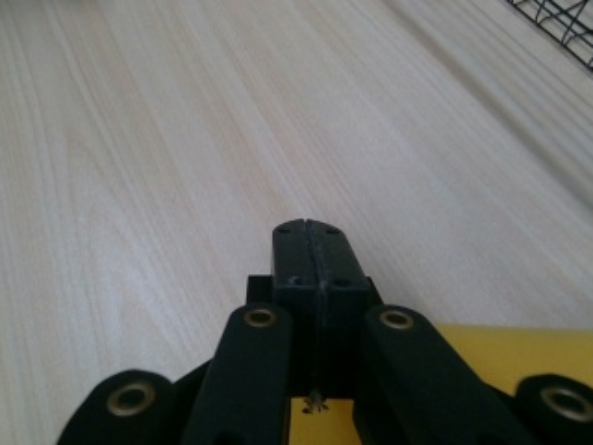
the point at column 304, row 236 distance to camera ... 97 millimetres.
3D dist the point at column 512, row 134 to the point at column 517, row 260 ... 47 millimetres.
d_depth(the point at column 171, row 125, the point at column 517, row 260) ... 35 millimetres.
